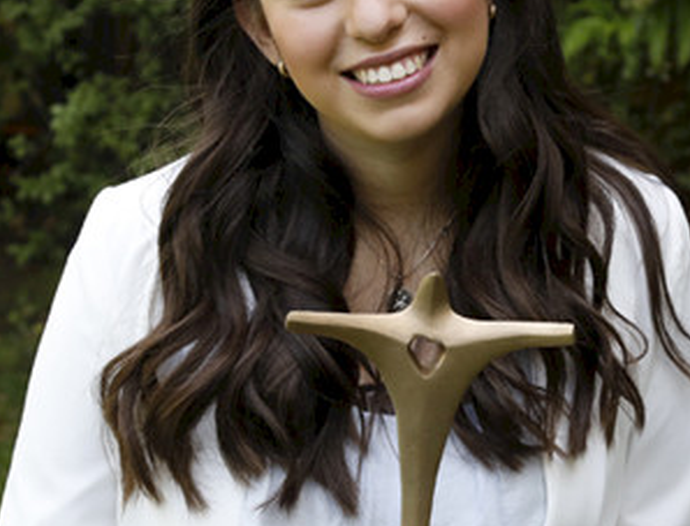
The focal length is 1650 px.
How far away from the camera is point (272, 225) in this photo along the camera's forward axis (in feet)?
6.06

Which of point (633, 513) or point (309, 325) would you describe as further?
point (633, 513)

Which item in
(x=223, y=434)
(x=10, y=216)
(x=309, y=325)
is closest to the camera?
(x=309, y=325)

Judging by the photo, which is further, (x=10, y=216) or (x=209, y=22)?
(x=10, y=216)

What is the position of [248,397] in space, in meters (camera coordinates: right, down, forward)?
(-0.10, 0.14, 1.70)

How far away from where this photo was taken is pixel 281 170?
1888 mm

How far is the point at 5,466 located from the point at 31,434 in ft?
12.6

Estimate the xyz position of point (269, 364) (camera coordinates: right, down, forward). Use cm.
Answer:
(-8, 11, 172)

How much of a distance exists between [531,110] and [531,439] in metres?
0.39

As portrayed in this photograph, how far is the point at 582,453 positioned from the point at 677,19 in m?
3.21

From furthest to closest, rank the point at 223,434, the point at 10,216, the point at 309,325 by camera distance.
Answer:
the point at 10,216
the point at 223,434
the point at 309,325

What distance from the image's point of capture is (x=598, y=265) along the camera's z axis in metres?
1.81

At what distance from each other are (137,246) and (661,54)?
310 cm

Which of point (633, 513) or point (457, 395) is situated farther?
point (633, 513)

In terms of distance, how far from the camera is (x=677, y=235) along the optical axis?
1.88m

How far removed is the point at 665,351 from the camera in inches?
71.7

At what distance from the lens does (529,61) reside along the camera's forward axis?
6.22 feet

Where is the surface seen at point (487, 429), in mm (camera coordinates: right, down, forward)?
(148, 173, 1707)

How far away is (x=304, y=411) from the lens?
5.59 ft

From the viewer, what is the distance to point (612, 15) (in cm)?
473

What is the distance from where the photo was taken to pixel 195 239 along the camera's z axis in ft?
5.85

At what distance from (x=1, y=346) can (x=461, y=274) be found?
4960 mm

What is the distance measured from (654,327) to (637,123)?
146 inches
